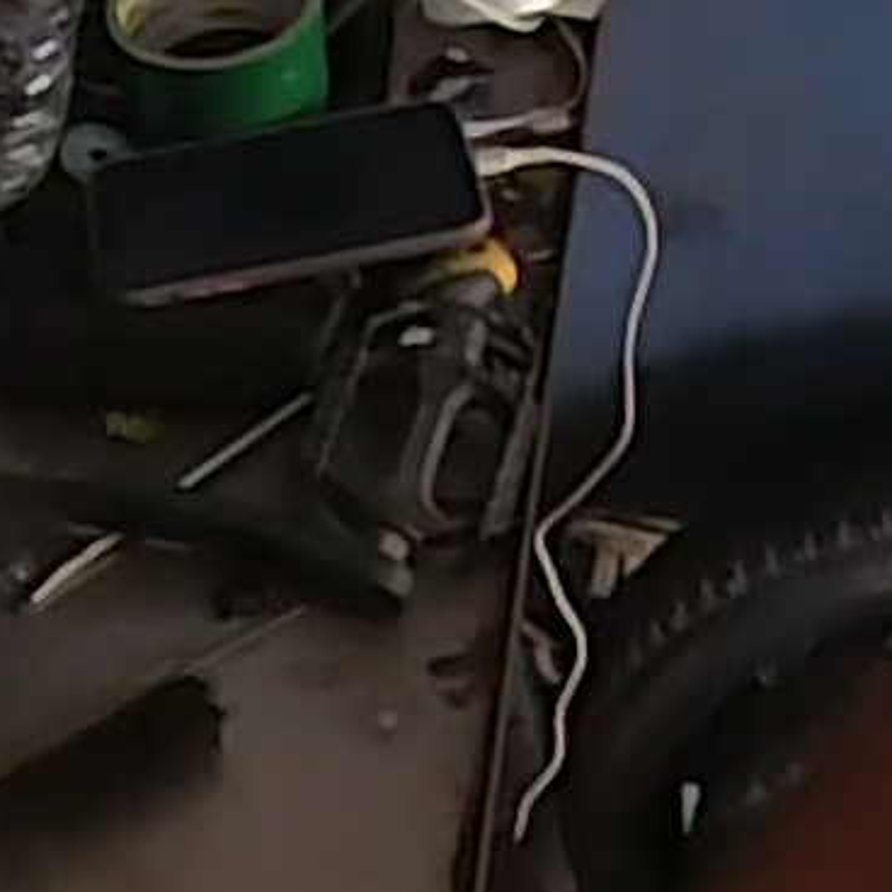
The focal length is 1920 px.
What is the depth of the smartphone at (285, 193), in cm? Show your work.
Edges: (89, 243), (476, 165)
Actual size across the view ≈ 15.3 cm
Apparent size = √((476 − 89)² + (243 − 165)²) = 395 px
Depth = focal length × actual size ÷ apparent size = 1920 × 15.3 ÷ 395 = 74.4 cm
